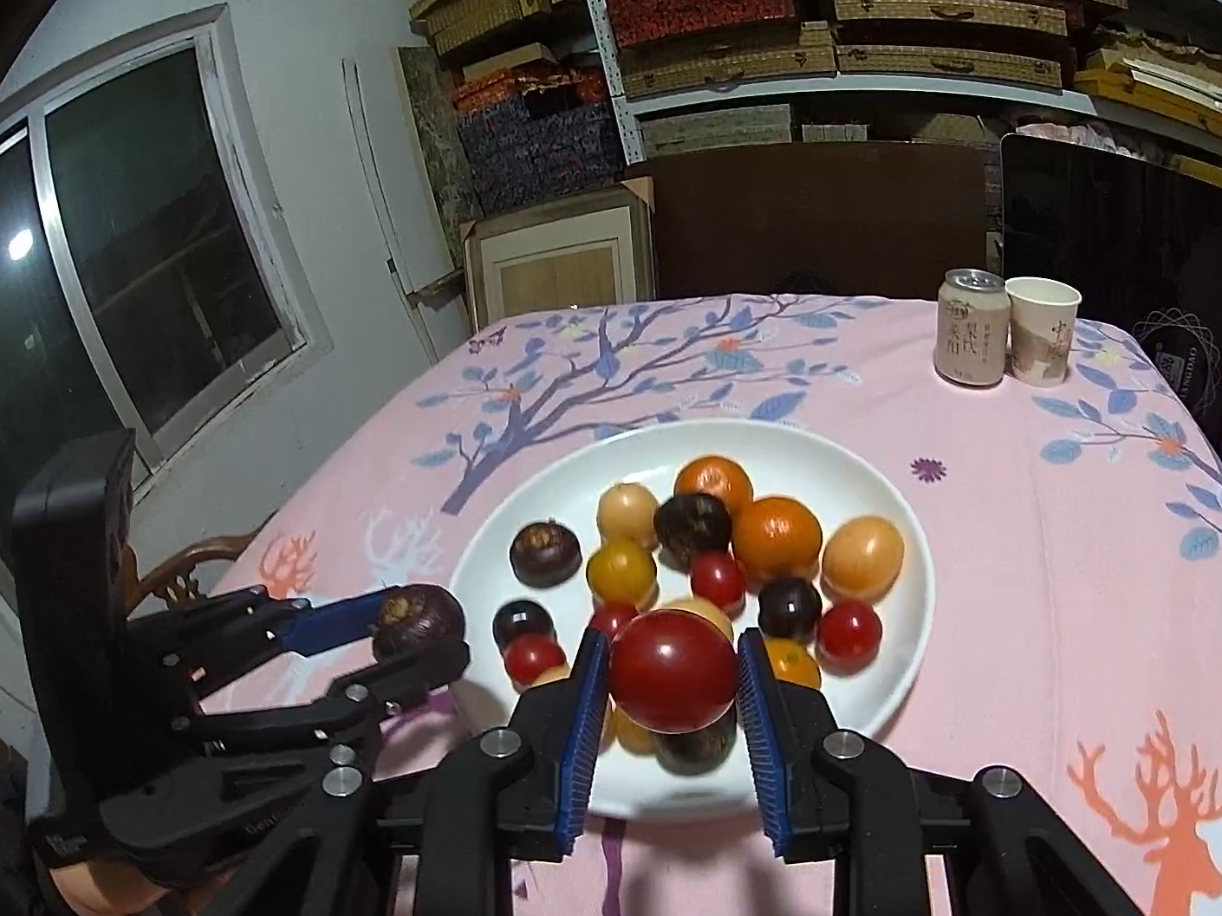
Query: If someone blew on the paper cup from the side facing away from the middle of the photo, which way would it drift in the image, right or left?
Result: Left.
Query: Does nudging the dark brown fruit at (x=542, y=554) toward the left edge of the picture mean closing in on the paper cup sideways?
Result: No.
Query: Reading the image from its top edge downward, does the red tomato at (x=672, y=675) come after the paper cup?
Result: Yes.
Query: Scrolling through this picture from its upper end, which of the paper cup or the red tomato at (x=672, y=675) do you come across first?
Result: The paper cup.
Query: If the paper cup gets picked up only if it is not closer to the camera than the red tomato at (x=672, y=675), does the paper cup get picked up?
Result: Yes.
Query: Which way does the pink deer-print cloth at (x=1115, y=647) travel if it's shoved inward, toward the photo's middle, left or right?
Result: Left.
